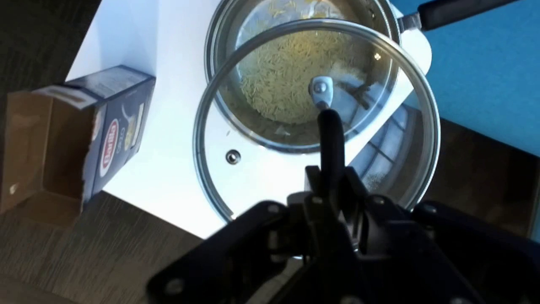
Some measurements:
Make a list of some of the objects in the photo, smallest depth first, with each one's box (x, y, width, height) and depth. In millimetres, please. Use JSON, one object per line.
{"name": "blue pasta box", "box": [0, 66, 156, 159], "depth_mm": 250}
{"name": "blue mat", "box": [392, 0, 148, 156], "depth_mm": 570}

